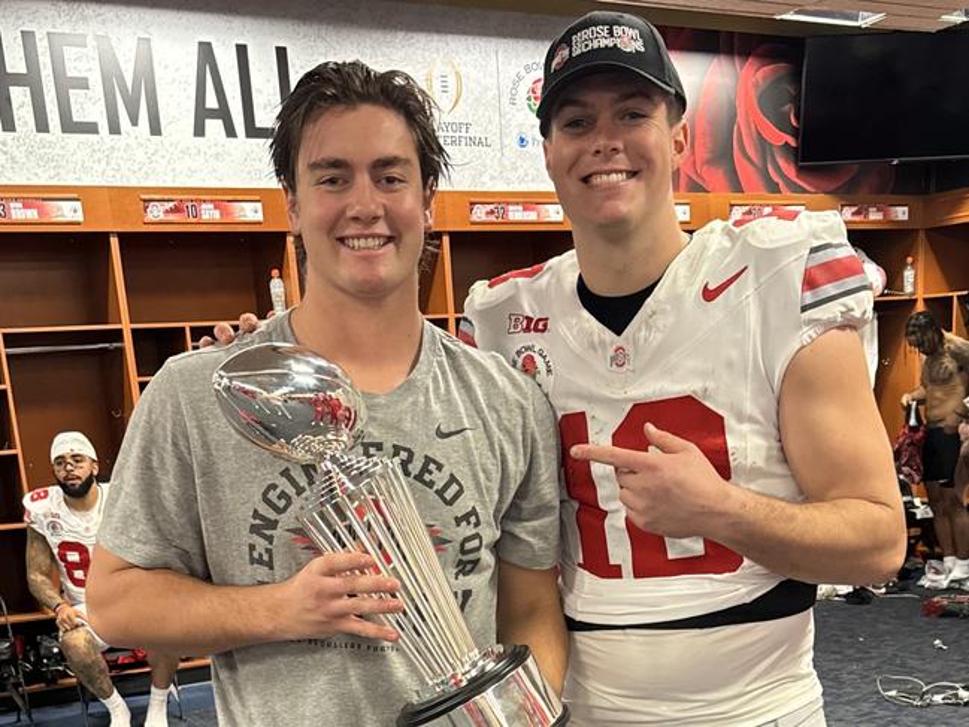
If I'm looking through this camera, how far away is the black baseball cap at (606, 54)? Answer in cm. 164.1 centimetres
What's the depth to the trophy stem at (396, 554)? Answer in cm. 132.7 centimetres
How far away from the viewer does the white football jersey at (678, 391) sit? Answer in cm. 164.9 centimetres
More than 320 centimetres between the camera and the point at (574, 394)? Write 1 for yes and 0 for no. 0
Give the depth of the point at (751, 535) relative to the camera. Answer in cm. 147.8 centimetres
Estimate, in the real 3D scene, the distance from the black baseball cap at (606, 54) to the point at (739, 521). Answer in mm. 663 millimetres
